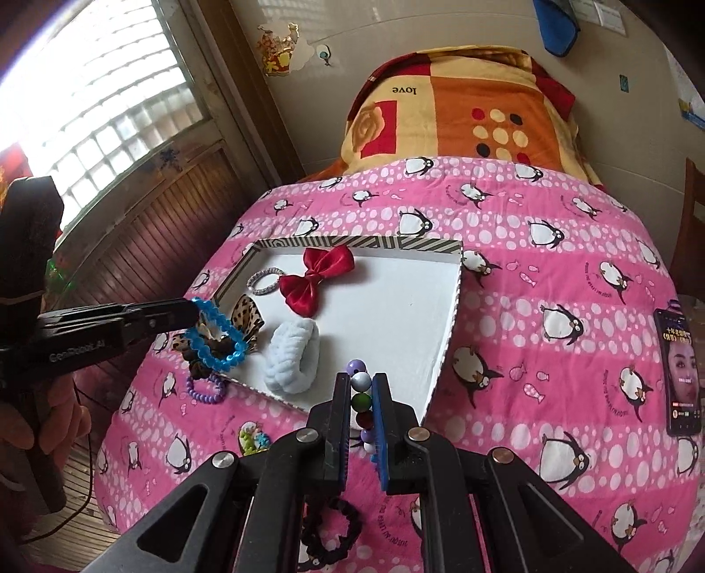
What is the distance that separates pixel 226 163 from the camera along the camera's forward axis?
0.62m

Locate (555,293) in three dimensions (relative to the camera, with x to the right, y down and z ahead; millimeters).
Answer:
(230, -23, 250)

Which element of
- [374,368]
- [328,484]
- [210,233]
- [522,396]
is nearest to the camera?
[328,484]

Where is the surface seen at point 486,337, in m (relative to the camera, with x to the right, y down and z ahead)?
(0.132, 0.025, 0.250)

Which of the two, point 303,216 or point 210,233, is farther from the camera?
point 210,233

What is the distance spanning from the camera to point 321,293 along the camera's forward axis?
0.35m

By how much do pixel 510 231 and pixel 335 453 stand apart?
14.08 inches

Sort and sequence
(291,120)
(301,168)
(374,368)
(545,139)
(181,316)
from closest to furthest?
(181,316), (374,368), (545,139), (291,120), (301,168)

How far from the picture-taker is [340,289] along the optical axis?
34.6 cm

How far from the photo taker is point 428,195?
39.2cm

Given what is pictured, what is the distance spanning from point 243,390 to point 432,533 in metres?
0.29

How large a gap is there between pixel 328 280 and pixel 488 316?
0.680 feet

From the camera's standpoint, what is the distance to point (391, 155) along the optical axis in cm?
46.3

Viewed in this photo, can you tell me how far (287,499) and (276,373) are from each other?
20.3cm

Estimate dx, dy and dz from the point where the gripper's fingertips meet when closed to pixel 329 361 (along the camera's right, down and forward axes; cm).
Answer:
(-2.8, 1.4, 15.5)

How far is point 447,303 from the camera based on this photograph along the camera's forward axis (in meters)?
0.29

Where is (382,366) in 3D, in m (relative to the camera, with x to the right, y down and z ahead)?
(0.027, 0.053, 0.263)

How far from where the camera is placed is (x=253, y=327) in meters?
0.32

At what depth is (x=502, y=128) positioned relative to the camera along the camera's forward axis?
1.226ft

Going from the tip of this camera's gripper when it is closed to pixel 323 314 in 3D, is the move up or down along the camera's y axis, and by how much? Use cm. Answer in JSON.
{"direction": "up", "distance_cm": 3.5}

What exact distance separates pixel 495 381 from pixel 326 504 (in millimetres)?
184

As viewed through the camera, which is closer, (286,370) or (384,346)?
(286,370)

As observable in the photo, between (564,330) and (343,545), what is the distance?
286 millimetres

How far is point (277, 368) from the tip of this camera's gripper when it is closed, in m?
0.14

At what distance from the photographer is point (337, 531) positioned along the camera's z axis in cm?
17.4

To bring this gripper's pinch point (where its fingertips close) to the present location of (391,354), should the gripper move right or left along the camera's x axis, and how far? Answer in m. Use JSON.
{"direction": "right", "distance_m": 0.036}

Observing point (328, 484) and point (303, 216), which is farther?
point (303, 216)
